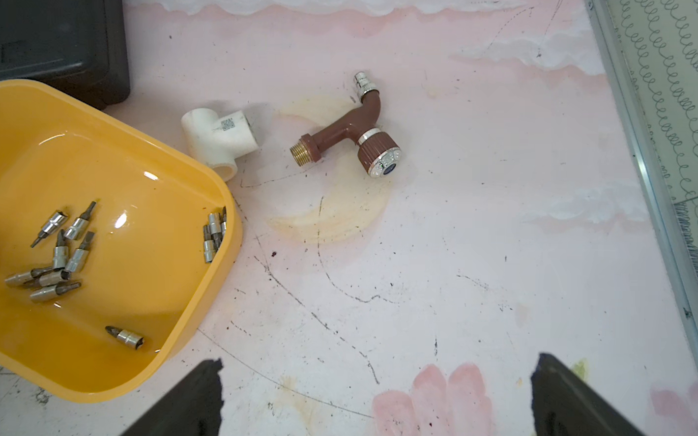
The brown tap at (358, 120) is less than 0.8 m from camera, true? yes
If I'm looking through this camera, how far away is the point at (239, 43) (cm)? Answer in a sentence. The z-distance from the camera to the point at (239, 43) is 36.5 cm.
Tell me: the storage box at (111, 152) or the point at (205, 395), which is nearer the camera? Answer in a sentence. Looking at the storage box at (111, 152) and the point at (205, 395), what sits nearer the lens is the point at (205, 395).
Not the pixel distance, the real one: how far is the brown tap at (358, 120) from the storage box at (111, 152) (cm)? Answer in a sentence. The distance of the brown tap at (358, 120) from the storage box at (111, 152) is about 24.0 cm.
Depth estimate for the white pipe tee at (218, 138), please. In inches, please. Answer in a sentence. The white pipe tee at (218, 138) sits 11.9 in from the camera.
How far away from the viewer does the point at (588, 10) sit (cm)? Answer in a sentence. In this image, the depth of the point at (588, 10) is roughly 40.3 cm.
